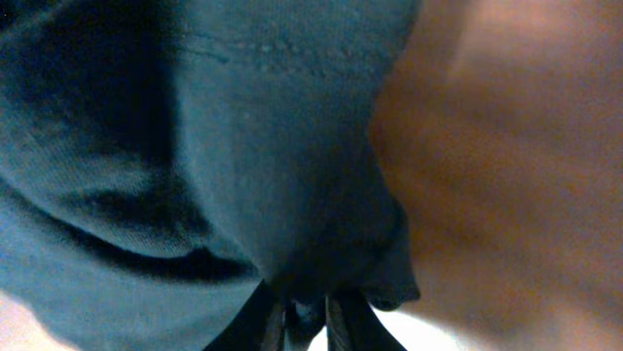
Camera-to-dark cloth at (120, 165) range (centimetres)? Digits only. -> 11.5
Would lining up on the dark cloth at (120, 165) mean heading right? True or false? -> False.
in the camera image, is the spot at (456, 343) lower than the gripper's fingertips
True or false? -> True.
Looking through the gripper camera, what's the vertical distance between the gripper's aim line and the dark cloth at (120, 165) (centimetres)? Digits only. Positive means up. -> 2.6
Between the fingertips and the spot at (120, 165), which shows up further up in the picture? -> The spot at (120, 165).
